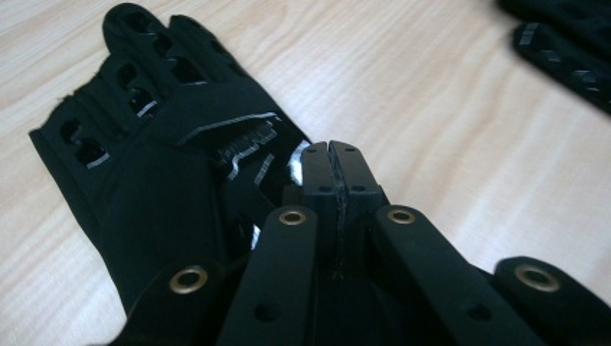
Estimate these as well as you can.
Operator: quick q: the surface at [182, 68] under 9.6 cm from the cam? True or false?
Robot: false
Operator: Report the point-to-point distance between the surface at [581, 92] and the surface at [359, 231]. [centimetres]
Robot: 15.6 cm
Operator: Where along the depth axis is the surface at [359, 231], counting from the camera, in centimetres?
Robot: 8.5 cm
